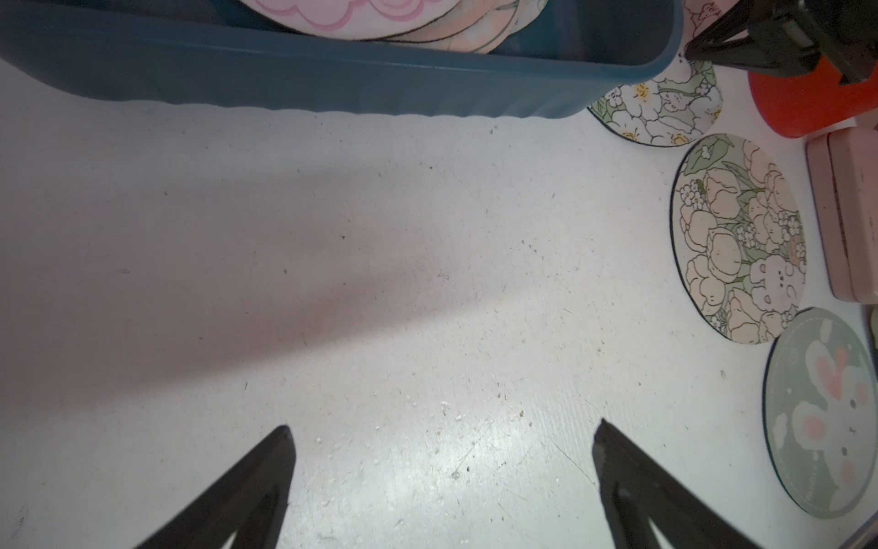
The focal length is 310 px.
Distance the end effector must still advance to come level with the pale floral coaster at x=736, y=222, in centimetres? 20.6 centimeters
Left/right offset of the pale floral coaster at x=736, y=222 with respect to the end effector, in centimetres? Right 27.1 centimeters
